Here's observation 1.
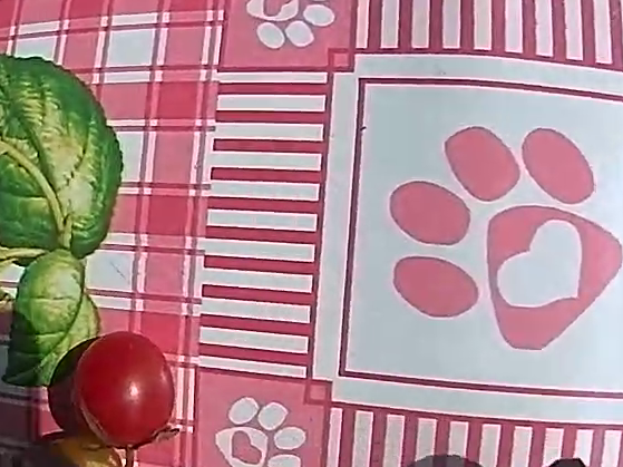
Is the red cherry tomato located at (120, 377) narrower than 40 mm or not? yes
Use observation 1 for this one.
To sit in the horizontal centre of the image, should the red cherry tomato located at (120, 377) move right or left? right
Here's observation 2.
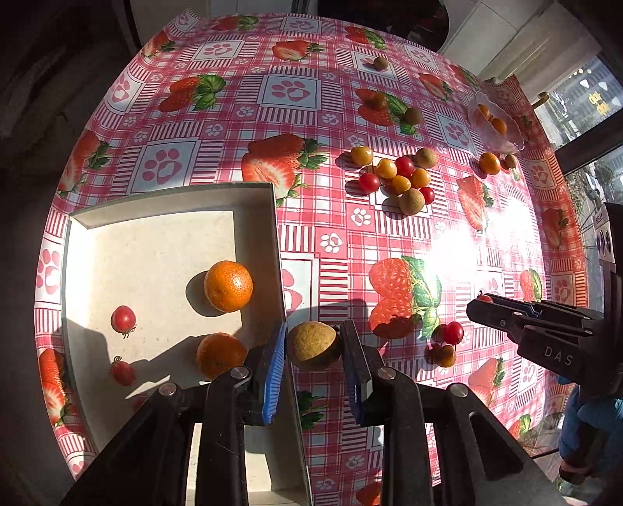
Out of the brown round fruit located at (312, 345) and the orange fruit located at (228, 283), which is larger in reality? orange fruit
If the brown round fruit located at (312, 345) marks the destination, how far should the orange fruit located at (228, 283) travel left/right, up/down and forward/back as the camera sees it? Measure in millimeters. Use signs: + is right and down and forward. (58, 24, -52)
